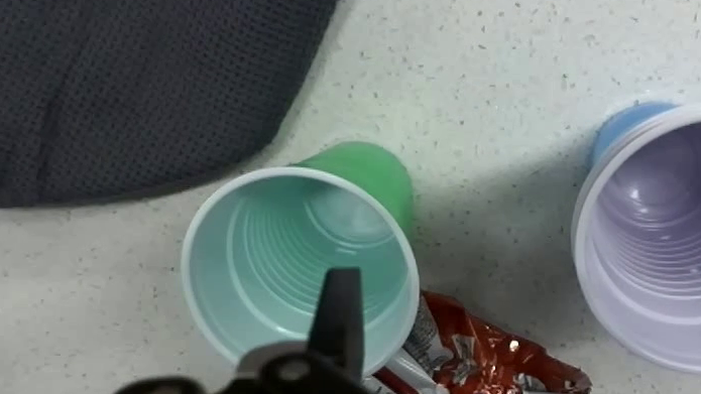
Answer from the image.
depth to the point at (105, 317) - 0.45 metres
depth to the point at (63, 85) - 0.36 metres
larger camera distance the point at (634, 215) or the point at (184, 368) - the point at (184, 368)
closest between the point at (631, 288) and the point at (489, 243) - the point at (631, 288)
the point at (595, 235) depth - 0.29 metres
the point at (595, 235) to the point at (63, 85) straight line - 0.25 metres
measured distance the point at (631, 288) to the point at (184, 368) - 0.28 metres
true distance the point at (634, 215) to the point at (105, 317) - 0.30 metres
